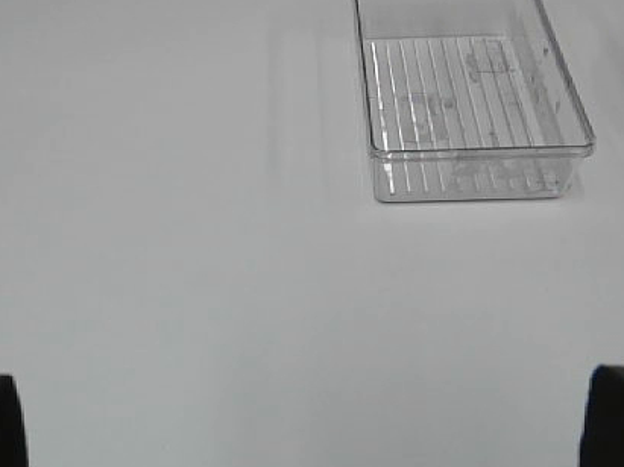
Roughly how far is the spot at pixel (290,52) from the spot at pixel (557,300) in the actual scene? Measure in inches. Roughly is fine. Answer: 11 inches
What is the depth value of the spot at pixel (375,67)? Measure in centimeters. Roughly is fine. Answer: 57 centimeters
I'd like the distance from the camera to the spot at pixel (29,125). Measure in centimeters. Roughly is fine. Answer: 52 centimeters
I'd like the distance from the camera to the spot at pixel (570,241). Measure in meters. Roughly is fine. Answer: 0.46 meters
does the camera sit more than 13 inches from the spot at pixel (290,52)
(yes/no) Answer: yes
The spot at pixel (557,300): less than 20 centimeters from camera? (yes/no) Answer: no
